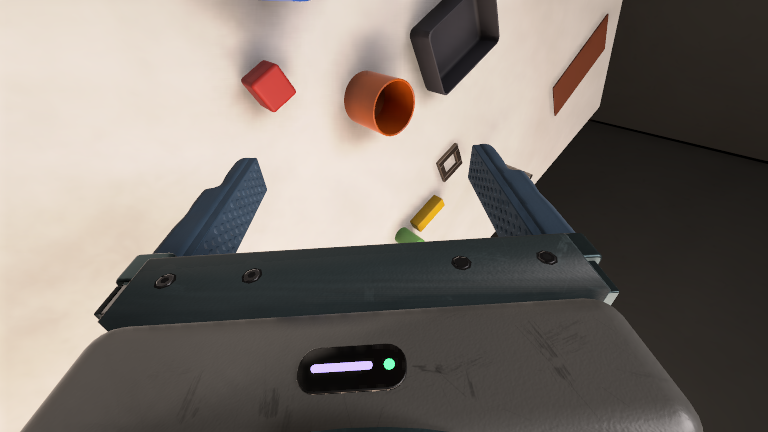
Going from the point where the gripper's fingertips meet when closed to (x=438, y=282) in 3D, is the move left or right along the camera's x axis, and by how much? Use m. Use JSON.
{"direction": "right", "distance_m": 0.022}

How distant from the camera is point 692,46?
5.988 ft

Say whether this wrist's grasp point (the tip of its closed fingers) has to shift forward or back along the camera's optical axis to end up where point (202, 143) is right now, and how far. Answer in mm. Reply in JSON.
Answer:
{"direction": "forward", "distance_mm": 151}

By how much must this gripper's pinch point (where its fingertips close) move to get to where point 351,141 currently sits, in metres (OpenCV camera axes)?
(-0.037, -0.082, 0.273)

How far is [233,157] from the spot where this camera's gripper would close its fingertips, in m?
0.242

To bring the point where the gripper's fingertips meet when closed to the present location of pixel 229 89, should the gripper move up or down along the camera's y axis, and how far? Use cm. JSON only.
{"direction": "up", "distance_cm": 10.3}

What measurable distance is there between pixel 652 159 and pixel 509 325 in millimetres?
3159

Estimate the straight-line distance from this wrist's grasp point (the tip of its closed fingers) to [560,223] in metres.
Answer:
0.096

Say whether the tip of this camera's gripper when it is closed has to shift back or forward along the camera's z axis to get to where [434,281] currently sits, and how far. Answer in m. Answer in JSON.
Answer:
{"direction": "back", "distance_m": 0.093}

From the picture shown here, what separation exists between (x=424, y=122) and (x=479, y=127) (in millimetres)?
177

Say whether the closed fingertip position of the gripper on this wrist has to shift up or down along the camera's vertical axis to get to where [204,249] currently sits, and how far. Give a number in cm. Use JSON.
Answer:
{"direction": "down", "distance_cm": 3.8}

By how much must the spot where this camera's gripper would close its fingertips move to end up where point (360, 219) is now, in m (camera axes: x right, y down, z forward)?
(-0.031, 0.032, 0.362)

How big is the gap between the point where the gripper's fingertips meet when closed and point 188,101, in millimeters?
234

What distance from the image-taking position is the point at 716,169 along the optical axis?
2.165 m

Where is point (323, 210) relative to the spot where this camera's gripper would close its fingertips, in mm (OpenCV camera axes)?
(-83, 18, 298)

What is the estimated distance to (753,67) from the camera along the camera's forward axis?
1.709 m

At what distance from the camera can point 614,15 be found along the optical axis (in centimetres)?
80.2

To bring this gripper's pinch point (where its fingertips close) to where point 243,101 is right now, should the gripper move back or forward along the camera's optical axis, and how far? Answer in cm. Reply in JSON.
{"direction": "forward", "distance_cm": 15.8}

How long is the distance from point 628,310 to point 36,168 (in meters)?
2.585

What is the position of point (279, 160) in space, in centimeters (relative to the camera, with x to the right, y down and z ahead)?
(-13.1, -6.9, 37.6)
